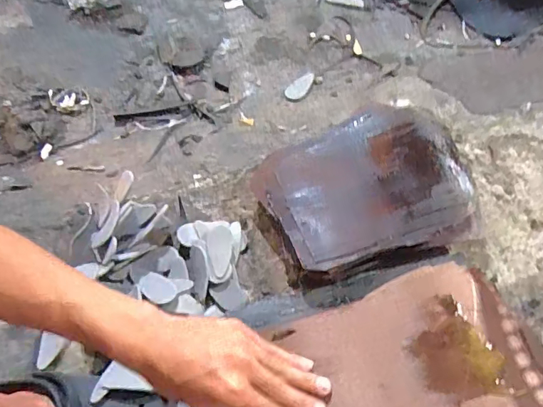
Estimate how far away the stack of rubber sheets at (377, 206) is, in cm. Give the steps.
Edges: (257, 227), (461, 160)
Actual size ≈ 30.4 cm
Size in the image = sqrt((461 - 257)^2 + (227 - 160)^2) = 215 px
Focal length ≈ 480 px
Distance = focal length * actual size / size in the image = 480 * 30.4 / 215 = 67.9 cm
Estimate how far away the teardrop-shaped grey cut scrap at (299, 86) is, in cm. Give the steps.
Edges: (286, 98), (314, 75)
Actual size ≈ 6.5 cm
Size in the image = sqrt((314 - 286)^2 + (98 - 75)^2) = 36 px
Distance = focal length * actual size / size in the image = 480 * 6.5 / 36 = 86.7 cm
